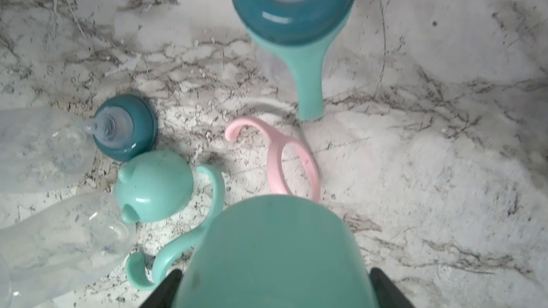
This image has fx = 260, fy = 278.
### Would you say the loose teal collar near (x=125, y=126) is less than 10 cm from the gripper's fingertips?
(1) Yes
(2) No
2

